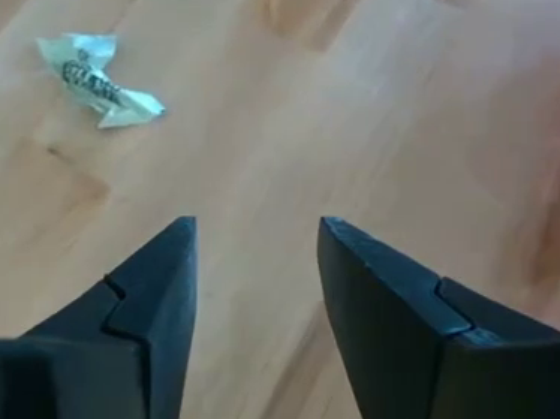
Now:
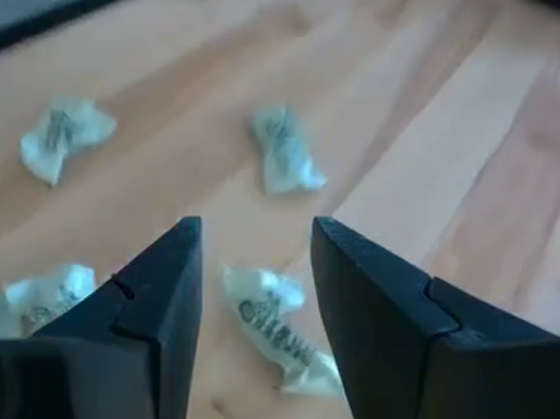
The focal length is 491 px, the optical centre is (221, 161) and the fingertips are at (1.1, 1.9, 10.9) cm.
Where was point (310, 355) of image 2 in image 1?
[117, 93]
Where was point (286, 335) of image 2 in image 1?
[94, 81]
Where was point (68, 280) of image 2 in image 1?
out of view
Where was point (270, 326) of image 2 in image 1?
[82, 78]
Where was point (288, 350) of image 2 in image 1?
[98, 93]
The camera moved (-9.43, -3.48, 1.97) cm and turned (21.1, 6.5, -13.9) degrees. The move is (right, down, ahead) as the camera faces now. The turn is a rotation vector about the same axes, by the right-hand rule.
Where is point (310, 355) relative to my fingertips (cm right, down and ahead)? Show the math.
In image 1: (117, 93)
Lens distortion: small
With the camera's turn undone = (117, 93) rotated by (-21.1, -6.5, 13.9) degrees = (54, 244)
Shift in x = 54 - 310 = -256 px
Pixels from centre = 54 - 221 = -167 px
Depth = (focal length * move right - pixels from centre * move ahead) / shift = (491 * (-9.43) - (-167) * 1.97) / (-256) = (-4630.13 - (-328.99)) / (-256) = -4301.14 / (-256) = 16.8 cm
Right of the camera = (x - centre x) * depth / focal length = (310 - 221) * 16.8 / 491 = 3.0 cm
Down from the camera = (y - centre y) * depth / focal length = (355 - 161) * 16.8 / 491 = 6.6 cm
From the fingertips = (right, down, depth) - fingertips = (3.0, 6.6, 16.8) - (1.1, 1.9, 10.9) = (1.9, 4.7, 5.9) cm
Would the fingertips close on that exact spot? no
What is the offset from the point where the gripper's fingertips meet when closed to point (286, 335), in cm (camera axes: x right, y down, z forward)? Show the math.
In image 1: (94, 81)
Lens distortion: small
With the camera's turn undone = (94, 81) rotated by (-21.1, -6.5, 13.9) degrees = (35, 226)
Shift in x = 35 - 286 = -251 px
Pixels from centre = 35 - 221 = -186 px
Depth = (focal length * move right - pixels from centre * move ahead) / shift = (491 * (-9.43) - (-186) * 1.97) / (-251) = (-4630.13 - (-366.42)) / (-251) = -4263.71 / (-251) = 17.0 cm
Right of the camera = (x - centre x) * depth / focal length = (286 - 221) * 17.0 / 491 = 2.3 cm
Down from the camera = (y - centre y) * depth / focal length = (335 - 161) * 17.0 / 491 = 6.0 cm
From the fingertips = (right, down, depth) - fingertips = (2.3, 6.0, 17.0) - (1.1, 1.9, 10.9) = (1.2, 4.1, 6.1) cm
Would the fingertips close on that exact spot? no
